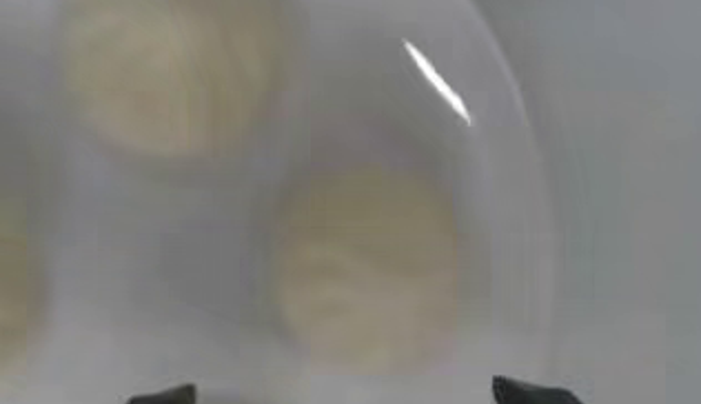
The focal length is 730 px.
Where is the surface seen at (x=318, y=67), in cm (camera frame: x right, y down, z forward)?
(-1.3, -5.2, 28.7)

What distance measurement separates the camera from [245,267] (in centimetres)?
27.8

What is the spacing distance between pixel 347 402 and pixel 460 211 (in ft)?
0.29

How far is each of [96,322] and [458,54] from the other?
0.17m

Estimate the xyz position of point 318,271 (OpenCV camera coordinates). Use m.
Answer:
(-0.013, 0.028, 0.288)

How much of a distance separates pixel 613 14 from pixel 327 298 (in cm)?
19.2

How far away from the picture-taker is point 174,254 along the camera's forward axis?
0.881 feet

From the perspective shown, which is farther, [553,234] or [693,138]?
[693,138]

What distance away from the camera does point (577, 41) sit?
0.34 meters

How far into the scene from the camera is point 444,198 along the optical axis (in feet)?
0.99

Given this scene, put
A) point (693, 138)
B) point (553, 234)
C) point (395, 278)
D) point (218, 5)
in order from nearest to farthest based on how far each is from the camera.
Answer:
point (218, 5)
point (395, 278)
point (553, 234)
point (693, 138)

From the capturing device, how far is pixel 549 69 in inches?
13.22

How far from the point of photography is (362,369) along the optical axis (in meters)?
0.29

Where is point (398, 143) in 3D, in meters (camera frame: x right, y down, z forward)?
(0.019, -0.023, 0.297)

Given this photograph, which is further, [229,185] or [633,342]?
[633,342]

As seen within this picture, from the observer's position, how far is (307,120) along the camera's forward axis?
0.29 meters

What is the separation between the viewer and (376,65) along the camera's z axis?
29.3 centimetres

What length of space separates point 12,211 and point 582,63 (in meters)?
0.25

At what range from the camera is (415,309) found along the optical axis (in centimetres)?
29.9

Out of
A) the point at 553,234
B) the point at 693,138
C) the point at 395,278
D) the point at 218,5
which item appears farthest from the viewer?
the point at 693,138

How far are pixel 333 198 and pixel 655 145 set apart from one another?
0.17m

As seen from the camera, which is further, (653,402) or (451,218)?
(653,402)
